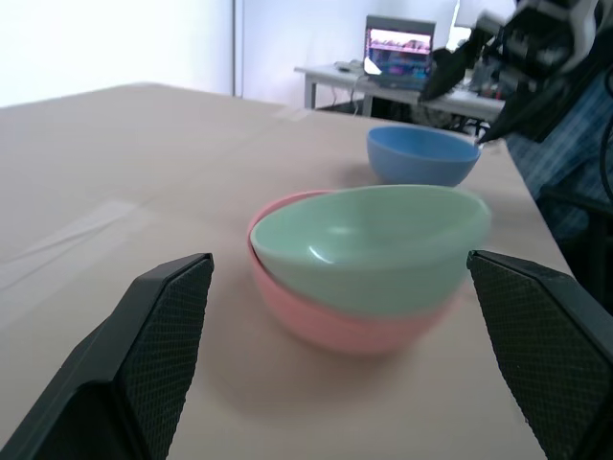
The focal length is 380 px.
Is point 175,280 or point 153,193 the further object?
point 153,193

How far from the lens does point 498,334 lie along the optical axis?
0.282 feet

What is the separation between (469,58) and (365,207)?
14.8cm

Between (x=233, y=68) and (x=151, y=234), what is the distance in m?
1.001

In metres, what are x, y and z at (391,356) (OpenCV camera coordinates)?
(0.049, 0.072, 0.217)

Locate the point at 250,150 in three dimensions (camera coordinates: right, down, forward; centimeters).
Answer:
(-7.8, -11.3, 52.9)

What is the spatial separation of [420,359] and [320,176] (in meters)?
0.290

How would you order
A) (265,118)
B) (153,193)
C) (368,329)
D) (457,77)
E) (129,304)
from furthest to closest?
(265,118) > (153,193) > (457,77) > (368,329) > (129,304)

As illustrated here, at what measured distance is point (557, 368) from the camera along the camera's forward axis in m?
0.067

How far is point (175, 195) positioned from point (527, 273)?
1.222ft

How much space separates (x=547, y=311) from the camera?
70mm

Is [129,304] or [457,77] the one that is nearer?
[129,304]

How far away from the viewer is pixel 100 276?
0.274 metres

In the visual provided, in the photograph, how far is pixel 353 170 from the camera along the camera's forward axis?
1.594 feet

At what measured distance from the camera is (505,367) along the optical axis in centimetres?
8.3

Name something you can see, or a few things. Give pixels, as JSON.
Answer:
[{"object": "pink bowl", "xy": [325, 331]}, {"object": "blue bowl", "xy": [421, 158]}]

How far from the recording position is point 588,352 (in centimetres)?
6.0

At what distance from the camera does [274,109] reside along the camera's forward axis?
766 mm
